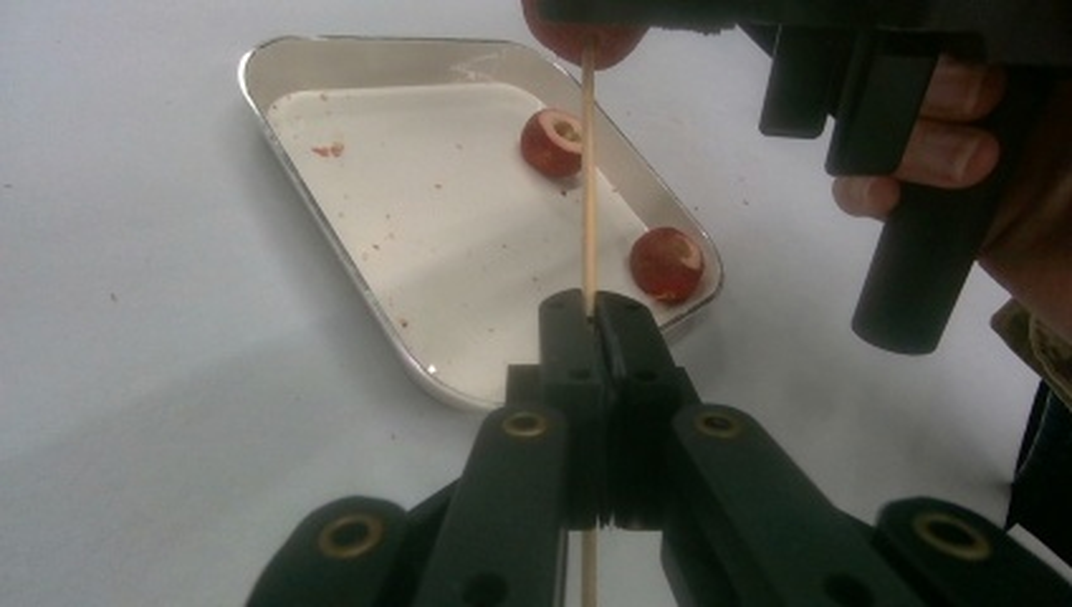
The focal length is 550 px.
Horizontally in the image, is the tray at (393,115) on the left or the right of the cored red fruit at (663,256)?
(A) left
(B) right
A
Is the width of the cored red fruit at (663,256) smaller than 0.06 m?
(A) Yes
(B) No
A
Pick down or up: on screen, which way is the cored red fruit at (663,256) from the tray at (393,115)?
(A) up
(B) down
B
